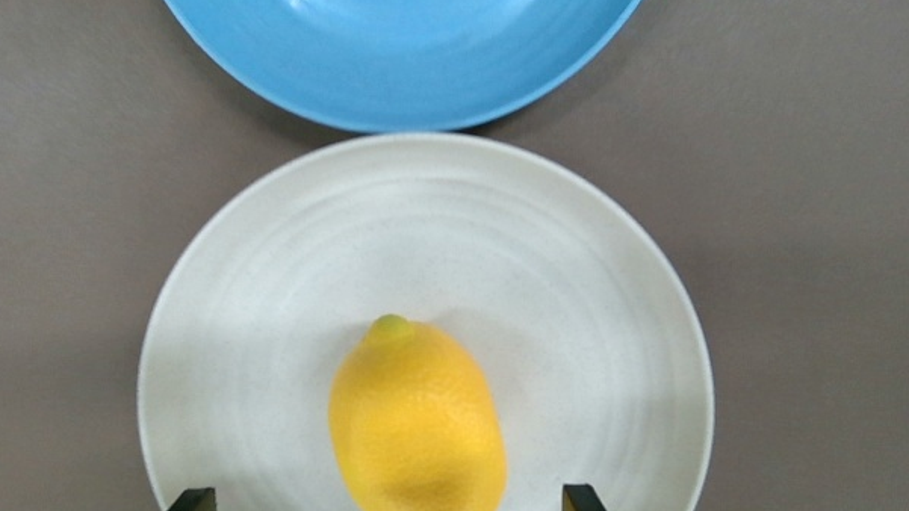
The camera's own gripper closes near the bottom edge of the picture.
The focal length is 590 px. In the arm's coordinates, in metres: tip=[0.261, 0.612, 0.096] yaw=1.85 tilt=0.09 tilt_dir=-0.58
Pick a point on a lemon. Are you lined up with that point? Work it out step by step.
Lemon: at (416, 439)
Spot straight below the gripper: (402, 444)
Gap right in the picture ≈ 0.005 m
Gap up in the picture ≈ 0.002 m
Picture right, in the arm's axes = (cos(yaw), sin(yaw)) = (cos(1.85), sin(1.85)) = (-0.276, 0.961)
Picture up, in the arm's axes = (-sin(yaw), cos(yaw)) = (-0.961, -0.276)
Move = gap right · picture right + gap up · picture up = 0.005 · (-0.276, 0.961) + 0.002 · (-0.961, -0.276) = (-0.003, 0.004) m
Target = tip + move = (0.261, 0.612) + (-0.003, 0.004) = (0.258, 0.616) m
Distance to move = √((-0.003)² + 0.004²) = 0.005 m
Lined up (within 0.02 m)? 0.005 < 0.02, so yes
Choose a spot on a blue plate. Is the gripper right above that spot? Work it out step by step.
Blue plate: at (369, 24)
Spot straight below the gripper: (402, 444)
Gap right in the picture ≈ -0.016 m
Gap up in the picture ≈ 0.146 m
Picture right, in the arm's axes = (cos(yaw), sin(yaw)) = (cos(1.85), sin(1.85)) = (-0.276, 0.961)
Picture up, in the arm's axes = (-sin(yaw), cos(yaw)) = (-0.961, -0.276)
Move = gap right · picture right + gap up · picture up = -0.016 · (-0.276, 0.961) + 0.146 · (-0.961, -0.276) = (-0.136, -0.056) m
Target = tip + move = (0.261, 0.612) + (-0.136, -0.056) = (0.125, 0.556) m
Distance to move = √((-0.136)² + (-0.056)²) = 0.147 m
Lined up (within 0.02 m)? 0.147 ≥ 0.02, so no
